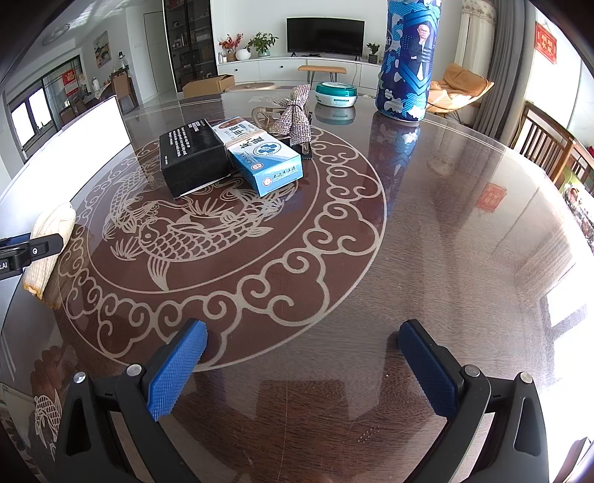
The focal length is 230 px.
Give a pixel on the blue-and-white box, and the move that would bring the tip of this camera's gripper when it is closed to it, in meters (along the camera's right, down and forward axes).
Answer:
(266, 158), offset (-0.028, -0.112, 0.037)

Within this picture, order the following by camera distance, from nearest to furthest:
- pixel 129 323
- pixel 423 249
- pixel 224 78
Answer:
1. pixel 129 323
2. pixel 423 249
3. pixel 224 78

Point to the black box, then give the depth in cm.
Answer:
(193, 158), 16.1 cm

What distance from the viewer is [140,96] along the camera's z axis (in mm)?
2709

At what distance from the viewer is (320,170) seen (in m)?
0.20

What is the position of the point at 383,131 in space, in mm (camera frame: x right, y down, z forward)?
(113, -168, 265)

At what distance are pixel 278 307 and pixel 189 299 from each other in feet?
0.18

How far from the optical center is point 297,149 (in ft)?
0.63

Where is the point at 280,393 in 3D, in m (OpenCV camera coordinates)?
(-0.010, 0.067, 0.096)

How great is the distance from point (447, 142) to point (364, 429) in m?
0.37

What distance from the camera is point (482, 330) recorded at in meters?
0.11

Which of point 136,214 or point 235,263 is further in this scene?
point 136,214

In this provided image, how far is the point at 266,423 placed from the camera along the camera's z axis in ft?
0.28

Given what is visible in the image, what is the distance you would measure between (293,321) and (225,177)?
0.15 meters

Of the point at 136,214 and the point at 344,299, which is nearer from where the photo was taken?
the point at 344,299

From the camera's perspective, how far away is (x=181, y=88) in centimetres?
242.3

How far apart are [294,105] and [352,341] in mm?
205

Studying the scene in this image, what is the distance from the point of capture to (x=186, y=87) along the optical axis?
6.849 ft

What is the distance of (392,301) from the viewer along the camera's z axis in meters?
0.12
